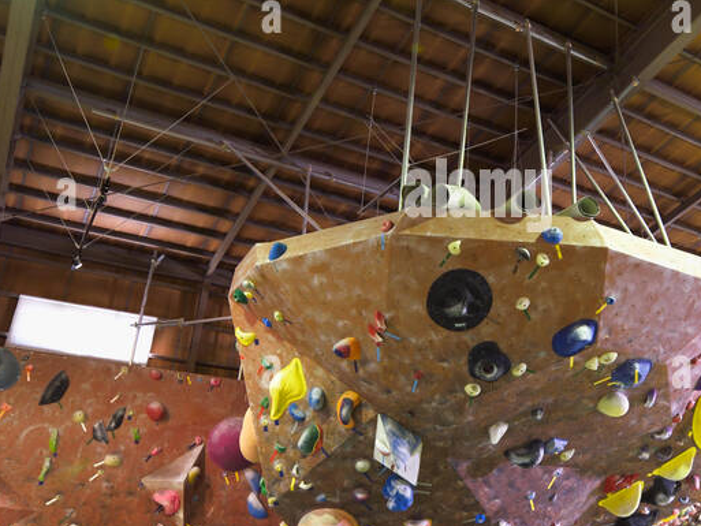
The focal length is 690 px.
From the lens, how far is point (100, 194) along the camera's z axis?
12573mm

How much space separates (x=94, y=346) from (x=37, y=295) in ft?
5.51

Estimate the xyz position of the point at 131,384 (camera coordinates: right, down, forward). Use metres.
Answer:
(-2.71, 1.59, 9.81)

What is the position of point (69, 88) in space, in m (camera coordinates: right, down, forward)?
(-4.22, -2.77, 11.93)

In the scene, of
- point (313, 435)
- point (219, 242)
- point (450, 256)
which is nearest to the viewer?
point (450, 256)

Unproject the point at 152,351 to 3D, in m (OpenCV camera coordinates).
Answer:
(-4.48, 2.12, 17.89)

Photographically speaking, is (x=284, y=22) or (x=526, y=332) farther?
(x=284, y=22)

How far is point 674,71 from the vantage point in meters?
10.3

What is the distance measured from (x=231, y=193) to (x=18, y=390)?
661 centimetres

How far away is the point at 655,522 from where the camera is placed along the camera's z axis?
272 inches

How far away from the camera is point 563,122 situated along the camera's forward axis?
1119 cm

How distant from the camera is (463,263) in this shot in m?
4.76

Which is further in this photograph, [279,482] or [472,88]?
[472,88]

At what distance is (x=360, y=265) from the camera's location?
5.03 meters

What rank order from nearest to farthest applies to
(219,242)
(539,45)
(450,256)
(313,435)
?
(450,256) < (313,435) < (539,45) < (219,242)

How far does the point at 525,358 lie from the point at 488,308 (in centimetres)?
52

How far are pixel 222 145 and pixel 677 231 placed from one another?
9.61 metres

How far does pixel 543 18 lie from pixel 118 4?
6.05 meters

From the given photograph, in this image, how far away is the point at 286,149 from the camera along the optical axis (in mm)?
12582

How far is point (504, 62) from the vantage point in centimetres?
1039

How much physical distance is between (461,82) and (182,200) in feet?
23.2

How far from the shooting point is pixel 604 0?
9.39 metres

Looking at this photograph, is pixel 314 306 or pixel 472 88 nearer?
pixel 314 306
